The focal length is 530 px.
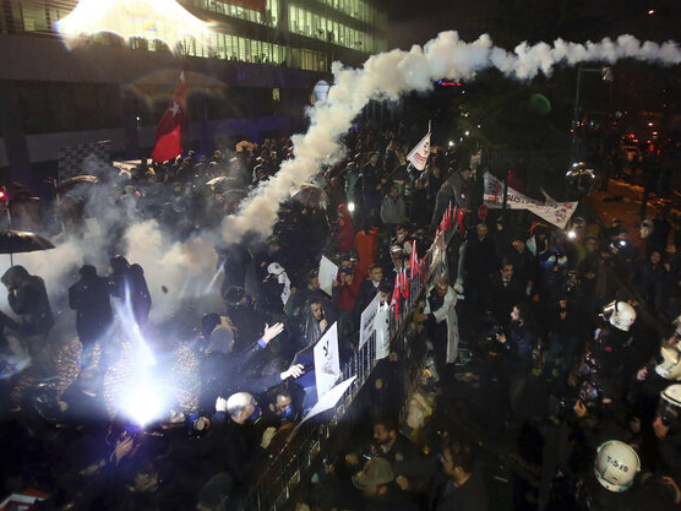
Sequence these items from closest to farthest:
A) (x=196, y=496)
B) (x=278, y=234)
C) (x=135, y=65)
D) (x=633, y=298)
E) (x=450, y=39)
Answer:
(x=196, y=496)
(x=633, y=298)
(x=278, y=234)
(x=450, y=39)
(x=135, y=65)

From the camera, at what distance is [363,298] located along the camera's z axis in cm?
734

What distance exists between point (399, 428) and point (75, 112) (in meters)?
23.7

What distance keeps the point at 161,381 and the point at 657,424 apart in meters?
6.53

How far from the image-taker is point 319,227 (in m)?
10.3

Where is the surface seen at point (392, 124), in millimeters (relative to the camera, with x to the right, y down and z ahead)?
(3596, -8898, 35668)

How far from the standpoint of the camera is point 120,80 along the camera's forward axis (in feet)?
86.0

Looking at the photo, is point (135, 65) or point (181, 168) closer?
point (181, 168)

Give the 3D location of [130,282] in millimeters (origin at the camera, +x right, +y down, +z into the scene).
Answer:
(-3122, 406, 8370)

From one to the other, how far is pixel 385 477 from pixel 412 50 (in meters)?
12.2

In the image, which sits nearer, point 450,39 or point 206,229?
point 206,229

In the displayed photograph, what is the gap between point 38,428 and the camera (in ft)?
21.0

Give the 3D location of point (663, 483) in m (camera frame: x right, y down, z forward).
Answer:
(2.56, 1.81, 3.93)

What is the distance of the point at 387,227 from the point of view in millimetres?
12320

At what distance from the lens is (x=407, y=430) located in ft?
21.0

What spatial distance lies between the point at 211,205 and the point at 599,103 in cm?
3061

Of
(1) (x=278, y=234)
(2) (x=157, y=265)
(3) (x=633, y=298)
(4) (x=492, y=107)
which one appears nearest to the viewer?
(3) (x=633, y=298)

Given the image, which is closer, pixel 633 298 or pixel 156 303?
pixel 633 298

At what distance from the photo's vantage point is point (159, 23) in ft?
94.3

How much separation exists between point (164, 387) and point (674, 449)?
251 inches

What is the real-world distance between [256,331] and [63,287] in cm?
634

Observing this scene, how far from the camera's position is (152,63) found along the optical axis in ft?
91.8

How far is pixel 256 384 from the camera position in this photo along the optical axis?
623 centimetres
